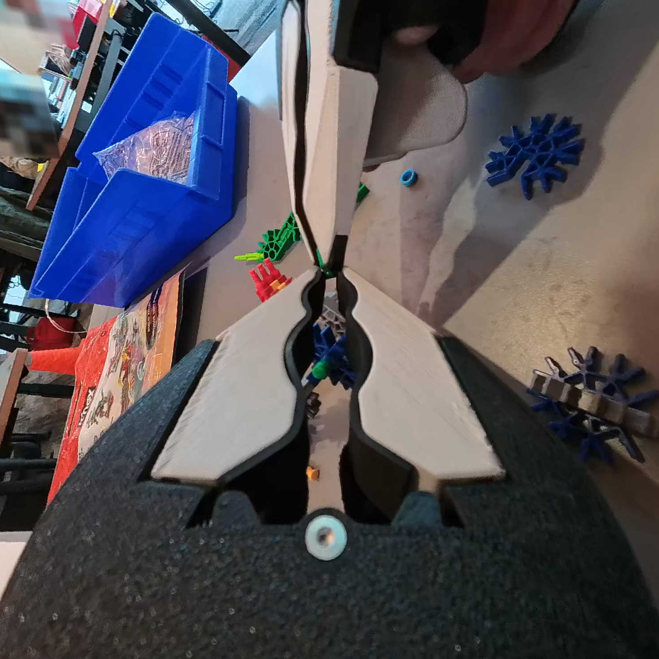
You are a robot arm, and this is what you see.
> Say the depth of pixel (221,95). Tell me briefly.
I'd estimate 355 mm.
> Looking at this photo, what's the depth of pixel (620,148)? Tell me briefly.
Around 136 mm.
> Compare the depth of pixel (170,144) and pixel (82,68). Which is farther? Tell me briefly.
It's pixel (82,68).
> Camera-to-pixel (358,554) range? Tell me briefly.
Approximately 52 mm.
